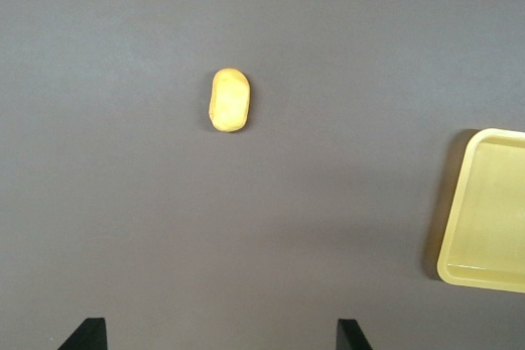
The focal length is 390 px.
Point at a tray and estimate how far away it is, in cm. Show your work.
Location: (504, 240)
Edge pixels: (500, 288), (519, 132)
Apparent size = √((519 − 500)² + (288 − 132)²) = 157 px
Real size ≈ 26.2 cm
Depth = focal length × real size ÷ apparent size = 390 × 26.2 ÷ 157 = 65.1 cm
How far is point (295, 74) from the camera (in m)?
0.61
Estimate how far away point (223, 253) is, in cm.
67.0
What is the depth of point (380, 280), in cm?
67.6
